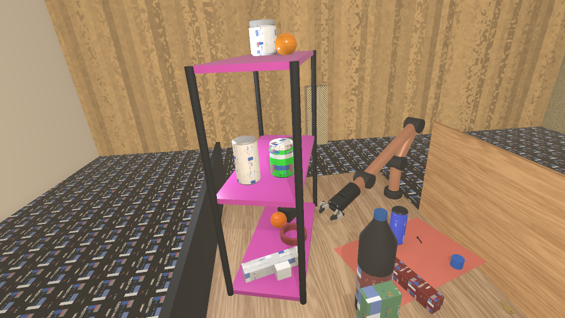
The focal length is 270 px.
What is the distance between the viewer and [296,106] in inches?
21.33

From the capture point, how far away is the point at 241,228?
43.14 inches

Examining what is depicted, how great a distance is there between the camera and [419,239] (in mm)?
972

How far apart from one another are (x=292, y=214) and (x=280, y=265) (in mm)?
289

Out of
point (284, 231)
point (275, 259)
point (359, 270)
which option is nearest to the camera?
point (359, 270)

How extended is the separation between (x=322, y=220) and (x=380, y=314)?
1.770 ft

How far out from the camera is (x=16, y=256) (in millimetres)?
1953

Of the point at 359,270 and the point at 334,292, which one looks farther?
the point at 334,292

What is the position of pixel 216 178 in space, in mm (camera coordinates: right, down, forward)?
(-277, 84, 1143)

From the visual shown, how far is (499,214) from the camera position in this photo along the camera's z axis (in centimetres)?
109.5

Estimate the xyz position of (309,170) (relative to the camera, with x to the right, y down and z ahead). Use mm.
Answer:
(298, 127, 2956)

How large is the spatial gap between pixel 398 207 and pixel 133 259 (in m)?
1.765

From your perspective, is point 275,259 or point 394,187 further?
point 394,187

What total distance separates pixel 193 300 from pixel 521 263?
3.836ft

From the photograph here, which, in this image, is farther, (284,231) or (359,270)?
(284,231)

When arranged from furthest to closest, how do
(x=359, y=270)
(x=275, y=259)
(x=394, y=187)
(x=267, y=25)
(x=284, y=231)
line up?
(x=394, y=187) > (x=284, y=231) > (x=275, y=259) > (x=267, y=25) > (x=359, y=270)

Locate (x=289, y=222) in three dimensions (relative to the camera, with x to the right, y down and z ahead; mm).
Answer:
(29, 253, 1087)

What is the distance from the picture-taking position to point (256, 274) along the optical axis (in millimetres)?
831

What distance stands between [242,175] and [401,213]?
55.3 cm

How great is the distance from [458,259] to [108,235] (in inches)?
90.69

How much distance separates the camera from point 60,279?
1726mm

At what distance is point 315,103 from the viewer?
40.46 inches

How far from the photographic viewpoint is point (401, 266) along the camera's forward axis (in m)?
0.814
